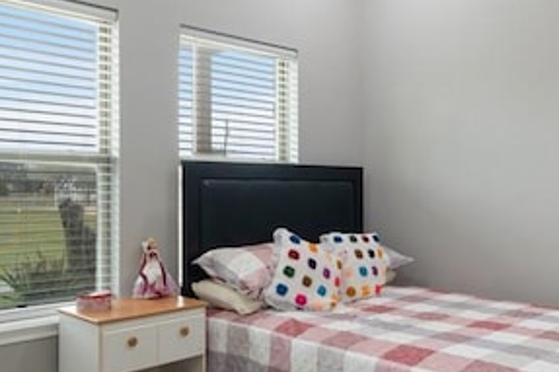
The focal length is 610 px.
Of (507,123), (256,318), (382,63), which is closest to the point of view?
(256,318)

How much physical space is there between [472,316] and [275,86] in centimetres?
189

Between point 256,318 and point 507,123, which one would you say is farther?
point 507,123

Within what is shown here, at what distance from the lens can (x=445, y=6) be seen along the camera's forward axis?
3.78 m

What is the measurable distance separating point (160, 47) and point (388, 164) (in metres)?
1.73

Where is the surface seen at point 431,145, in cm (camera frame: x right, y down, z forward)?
(97, -26, 387)

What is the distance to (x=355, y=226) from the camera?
13.3 ft

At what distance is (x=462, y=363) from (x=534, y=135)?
170 cm

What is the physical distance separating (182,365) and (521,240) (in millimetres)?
1966

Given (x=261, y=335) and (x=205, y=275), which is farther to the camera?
(x=205, y=275)

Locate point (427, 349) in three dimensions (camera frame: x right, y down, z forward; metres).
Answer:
(0.57, 0.63, 2.33)

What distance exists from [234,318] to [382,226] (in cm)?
155

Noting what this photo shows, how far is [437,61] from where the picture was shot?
3.83 m

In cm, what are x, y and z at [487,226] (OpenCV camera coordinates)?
(123, 24, 357)

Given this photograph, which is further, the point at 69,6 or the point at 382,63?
the point at 382,63

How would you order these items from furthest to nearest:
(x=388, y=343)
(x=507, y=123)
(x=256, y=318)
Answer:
(x=507, y=123) → (x=256, y=318) → (x=388, y=343)

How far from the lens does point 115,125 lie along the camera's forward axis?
122 inches

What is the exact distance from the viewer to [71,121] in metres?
2.98

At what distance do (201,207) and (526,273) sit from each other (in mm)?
1845

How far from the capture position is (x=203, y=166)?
330 cm

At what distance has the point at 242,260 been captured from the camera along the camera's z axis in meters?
3.13

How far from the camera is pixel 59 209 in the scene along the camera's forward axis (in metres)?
2.97

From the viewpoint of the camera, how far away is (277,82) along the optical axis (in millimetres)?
3941
